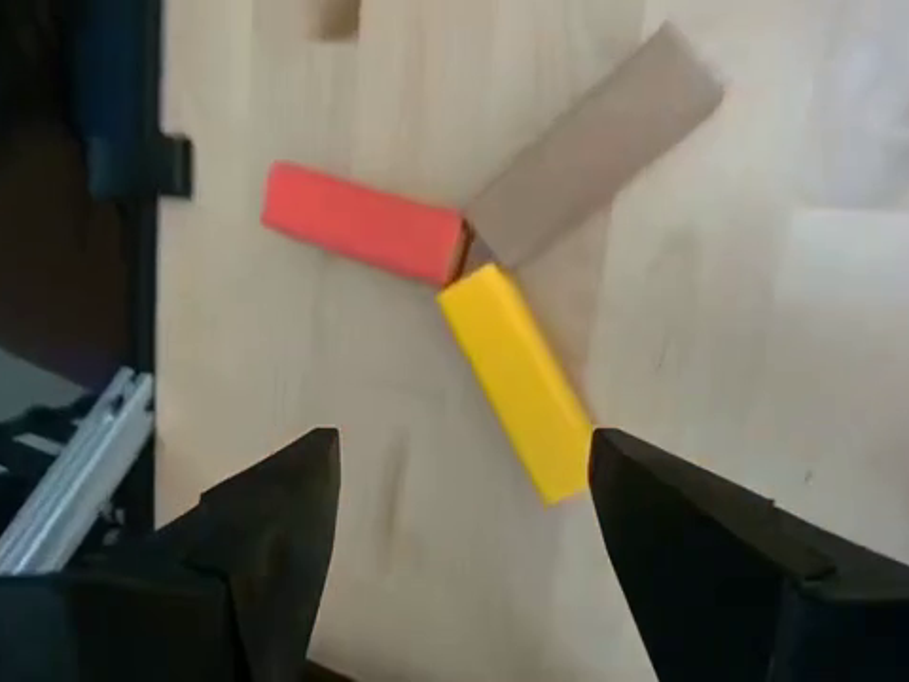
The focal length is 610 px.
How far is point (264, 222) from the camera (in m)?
0.222
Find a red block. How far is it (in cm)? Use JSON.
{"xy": [364, 222], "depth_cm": 20.3}
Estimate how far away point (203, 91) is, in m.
0.238
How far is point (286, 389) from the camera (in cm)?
24.0
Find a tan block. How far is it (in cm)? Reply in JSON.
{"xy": [591, 143], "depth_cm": 17.4}
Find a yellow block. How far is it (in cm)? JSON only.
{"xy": [516, 408], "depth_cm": 18.7}
